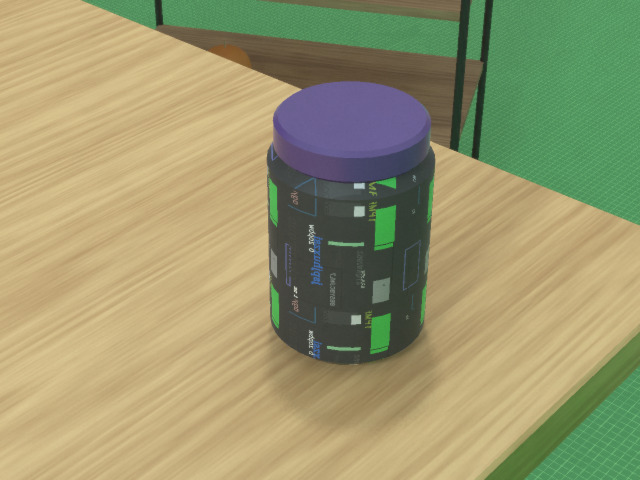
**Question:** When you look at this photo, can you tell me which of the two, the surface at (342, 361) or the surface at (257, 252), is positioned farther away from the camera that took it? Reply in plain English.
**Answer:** The surface at (257, 252).

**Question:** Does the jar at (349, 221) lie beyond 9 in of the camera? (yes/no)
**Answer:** Yes.

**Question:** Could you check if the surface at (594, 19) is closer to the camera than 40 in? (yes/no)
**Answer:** No.

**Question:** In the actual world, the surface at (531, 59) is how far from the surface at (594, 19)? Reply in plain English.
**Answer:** approx 9.9 in

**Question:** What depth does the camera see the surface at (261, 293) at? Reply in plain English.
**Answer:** 22.8 in.

